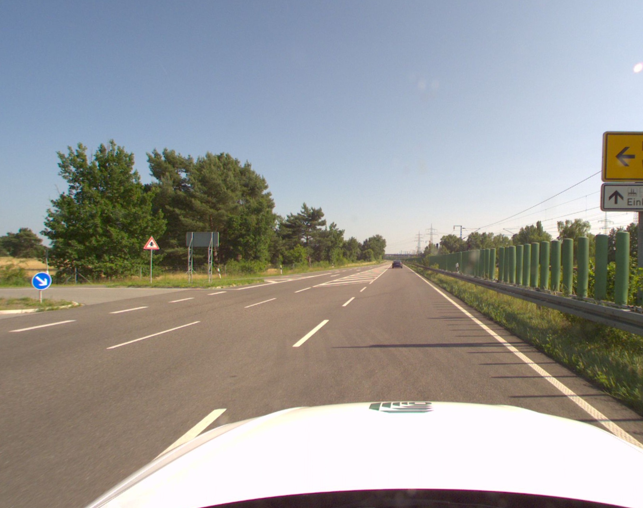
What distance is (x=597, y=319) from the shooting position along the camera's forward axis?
5.63m

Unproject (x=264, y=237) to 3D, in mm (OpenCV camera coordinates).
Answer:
(-5801, -1771, 44336)

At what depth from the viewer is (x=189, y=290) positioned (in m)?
22.1

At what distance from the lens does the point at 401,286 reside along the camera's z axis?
68.9 feet

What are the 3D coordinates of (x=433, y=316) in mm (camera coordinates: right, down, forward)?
(3054, 1674, 9924)

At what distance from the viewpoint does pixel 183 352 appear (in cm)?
718

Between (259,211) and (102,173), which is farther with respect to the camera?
(259,211)

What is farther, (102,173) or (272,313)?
(102,173)

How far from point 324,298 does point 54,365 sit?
998 centimetres

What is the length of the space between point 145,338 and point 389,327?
16.7ft

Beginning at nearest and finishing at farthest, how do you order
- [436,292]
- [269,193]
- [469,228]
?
[436,292], [269,193], [469,228]

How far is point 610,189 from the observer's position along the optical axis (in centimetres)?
623

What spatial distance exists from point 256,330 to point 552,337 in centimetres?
614

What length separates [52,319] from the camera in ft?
41.3

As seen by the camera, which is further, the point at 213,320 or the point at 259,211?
the point at 259,211

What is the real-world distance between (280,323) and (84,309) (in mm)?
8766

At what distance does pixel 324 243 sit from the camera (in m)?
70.6

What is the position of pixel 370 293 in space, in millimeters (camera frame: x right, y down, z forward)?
(2333, 1809, 17395)

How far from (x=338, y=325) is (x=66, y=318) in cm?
839

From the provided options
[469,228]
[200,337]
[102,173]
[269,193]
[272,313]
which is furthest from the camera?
[469,228]

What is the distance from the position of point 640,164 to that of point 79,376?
376 inches

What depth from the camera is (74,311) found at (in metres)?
14.4

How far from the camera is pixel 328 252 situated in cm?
8056
